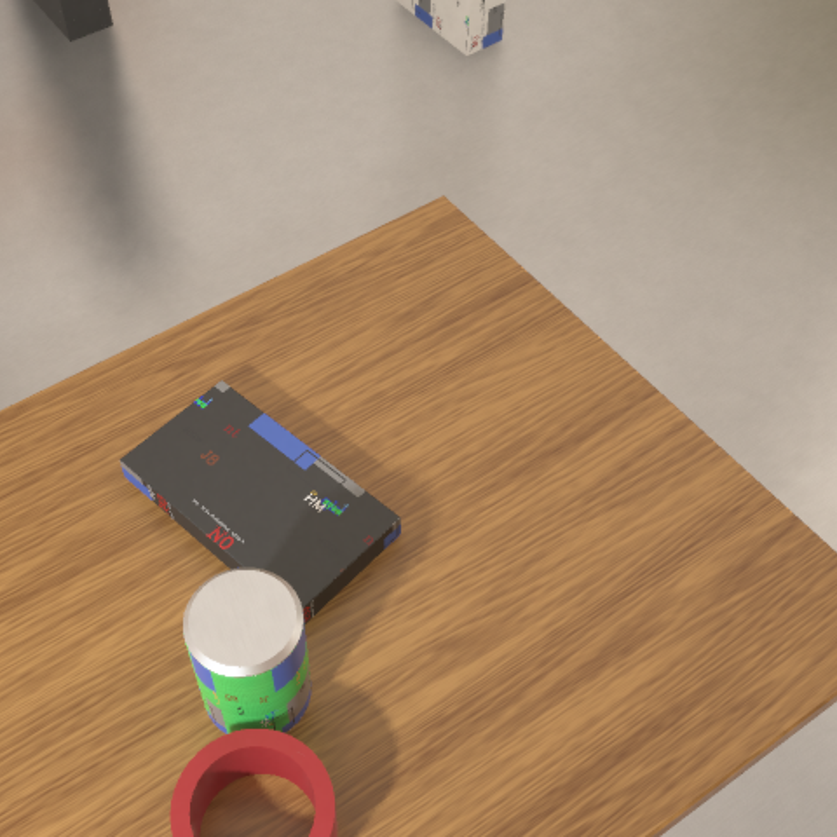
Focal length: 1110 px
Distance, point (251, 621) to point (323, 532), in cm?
14.8
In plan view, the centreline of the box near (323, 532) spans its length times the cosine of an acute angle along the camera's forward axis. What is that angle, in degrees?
51
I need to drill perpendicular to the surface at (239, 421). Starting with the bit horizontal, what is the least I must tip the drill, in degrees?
90
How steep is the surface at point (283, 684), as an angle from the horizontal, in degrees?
90
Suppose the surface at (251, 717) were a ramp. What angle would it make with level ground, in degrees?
90
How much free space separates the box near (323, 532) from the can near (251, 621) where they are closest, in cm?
1.7
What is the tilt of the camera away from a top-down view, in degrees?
38
